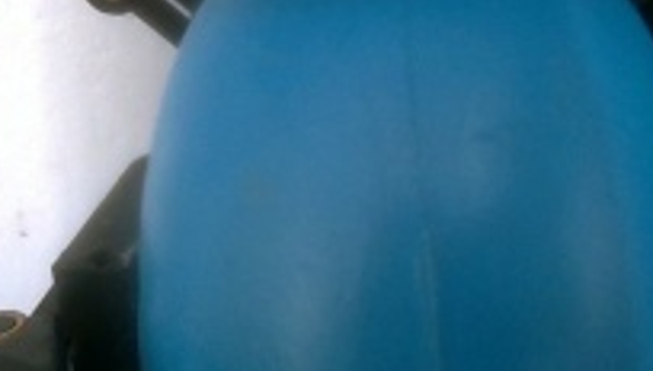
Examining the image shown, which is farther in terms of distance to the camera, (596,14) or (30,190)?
(30,190)

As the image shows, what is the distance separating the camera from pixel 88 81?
0.811ft

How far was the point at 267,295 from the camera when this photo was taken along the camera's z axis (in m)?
0.066

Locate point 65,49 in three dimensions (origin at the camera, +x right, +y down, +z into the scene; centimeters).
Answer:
(-9.2, -4.8, 24.4)

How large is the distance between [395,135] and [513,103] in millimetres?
12

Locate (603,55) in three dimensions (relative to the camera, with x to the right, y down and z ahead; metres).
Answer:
(0.029, -0.013, 0.071)

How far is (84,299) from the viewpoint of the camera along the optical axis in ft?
0.254

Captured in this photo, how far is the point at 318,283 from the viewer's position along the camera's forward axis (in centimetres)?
6.5

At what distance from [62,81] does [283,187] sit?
0.205 metres

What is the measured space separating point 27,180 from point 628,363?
24.2 cm

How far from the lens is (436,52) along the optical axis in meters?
0.069

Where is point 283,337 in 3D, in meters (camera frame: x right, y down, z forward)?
(-0.004, 0.014, 0.065)

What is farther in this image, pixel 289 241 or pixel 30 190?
pixel 30 190

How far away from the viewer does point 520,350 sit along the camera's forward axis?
0.064 m

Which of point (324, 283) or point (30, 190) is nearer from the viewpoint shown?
point (324, 283)

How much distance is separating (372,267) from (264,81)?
2.2cm

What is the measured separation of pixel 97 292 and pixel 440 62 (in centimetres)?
4.5

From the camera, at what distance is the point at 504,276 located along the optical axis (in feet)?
0.211

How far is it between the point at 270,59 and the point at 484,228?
2.8cm

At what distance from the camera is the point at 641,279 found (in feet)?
0.213

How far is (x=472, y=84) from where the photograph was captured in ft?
0.223
